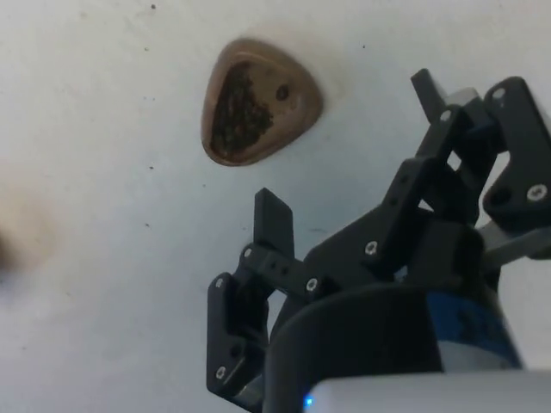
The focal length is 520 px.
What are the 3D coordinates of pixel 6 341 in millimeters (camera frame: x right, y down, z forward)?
(-290, 135, 566)

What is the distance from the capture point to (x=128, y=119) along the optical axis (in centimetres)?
38.7

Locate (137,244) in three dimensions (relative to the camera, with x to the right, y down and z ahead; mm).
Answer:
(-124, 26, 467)

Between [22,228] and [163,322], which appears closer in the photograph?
[22,228]

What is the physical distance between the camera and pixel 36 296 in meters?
0.52

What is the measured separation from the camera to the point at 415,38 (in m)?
0.34

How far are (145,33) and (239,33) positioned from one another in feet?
0.20

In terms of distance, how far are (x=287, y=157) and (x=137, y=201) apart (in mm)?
133

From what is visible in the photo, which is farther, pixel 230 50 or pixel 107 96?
pixel 107 96

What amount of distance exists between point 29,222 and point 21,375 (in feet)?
0.81

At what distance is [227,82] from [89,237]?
0.688 feet

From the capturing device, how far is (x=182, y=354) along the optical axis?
0.57 metres

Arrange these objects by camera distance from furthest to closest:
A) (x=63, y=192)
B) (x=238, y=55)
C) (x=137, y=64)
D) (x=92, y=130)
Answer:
(x=63, y=192), (x=92, y=130), (x=137, y=64), (x=238, y=55)

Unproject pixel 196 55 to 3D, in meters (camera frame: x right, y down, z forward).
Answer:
(-0.054, -0.108, 0.355)

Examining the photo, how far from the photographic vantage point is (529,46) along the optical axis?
13.34 inches

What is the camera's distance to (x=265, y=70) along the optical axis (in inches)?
13.49

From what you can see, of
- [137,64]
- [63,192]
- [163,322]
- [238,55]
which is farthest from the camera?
[163,322]

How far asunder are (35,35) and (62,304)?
0.899 feet

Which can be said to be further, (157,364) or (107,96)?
(157,364)

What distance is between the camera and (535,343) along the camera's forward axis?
52.2 cm

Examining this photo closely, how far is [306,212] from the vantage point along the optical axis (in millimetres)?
434

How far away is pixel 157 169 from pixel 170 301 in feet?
0.51

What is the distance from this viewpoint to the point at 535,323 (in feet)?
1.65
